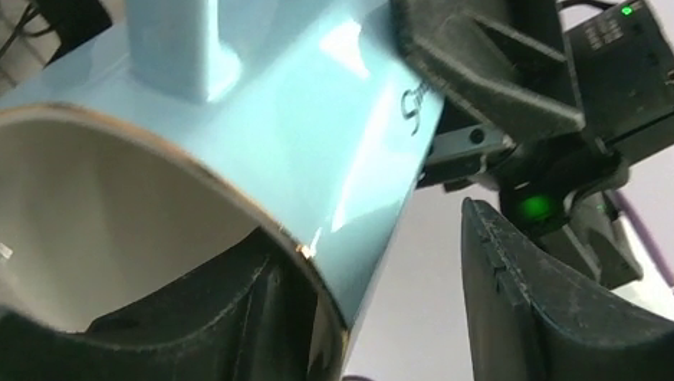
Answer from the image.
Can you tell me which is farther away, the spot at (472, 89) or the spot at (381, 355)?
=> the spot at (381, 355)
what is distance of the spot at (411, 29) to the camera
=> 5.3 inches
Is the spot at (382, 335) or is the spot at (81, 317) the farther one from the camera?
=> the spot at (382, 335)
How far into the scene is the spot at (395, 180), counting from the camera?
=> 5.2 inches
